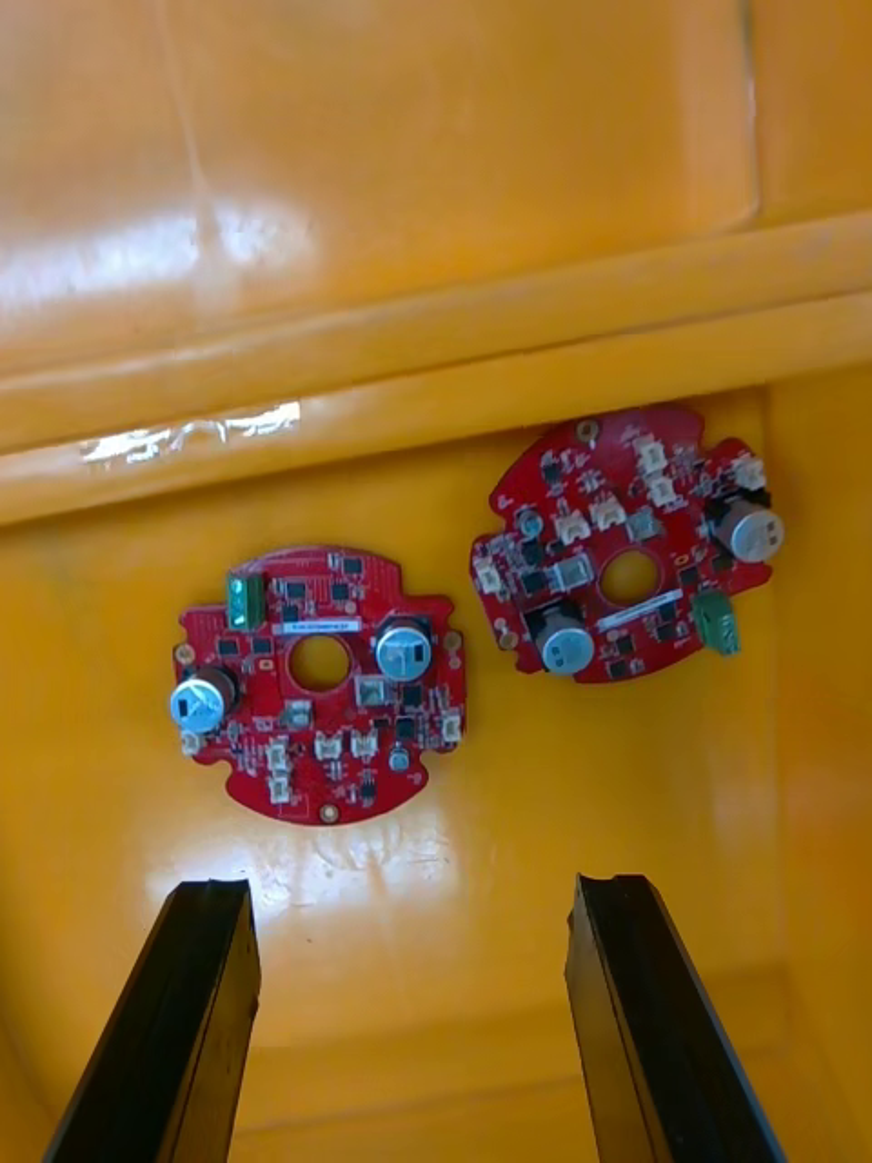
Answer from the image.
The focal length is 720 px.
### Seen in the photo, is the silver cylindrical component at (745, 531) positioned left or right of the red circuit board at (353, 600)?
Right

### Compared with the silver cylindrical component at (745, 531), which side is the green terminal block at (246, 600) on in the image, left or right?
Left

### Does the silver cylindrical component at (745, 531) measure less than 4 cm in width? (yes/no)
Yes

### Is the width of the green terminal block at (246, 600) larger than 2.7 cm? (yes/no)
No

